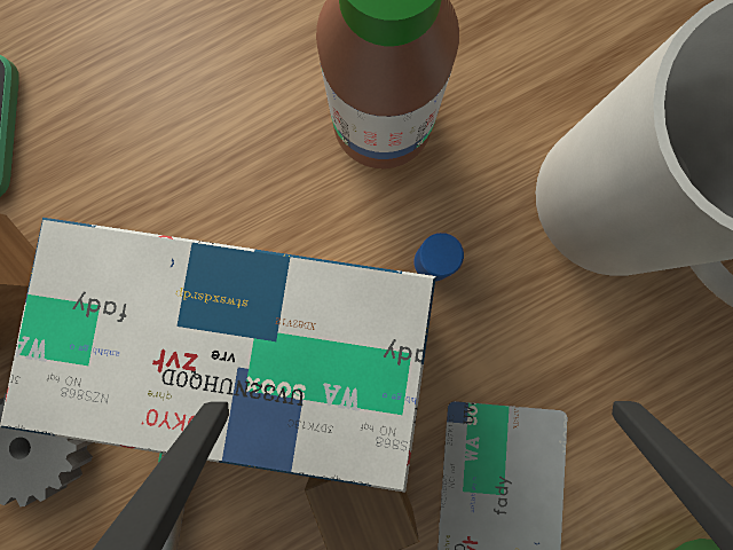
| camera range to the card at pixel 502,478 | 22.6 cm |
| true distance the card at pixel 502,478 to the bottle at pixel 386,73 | 17.7 cm |
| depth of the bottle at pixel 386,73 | 15.6 cm |
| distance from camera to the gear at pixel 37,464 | 21.4 cm |
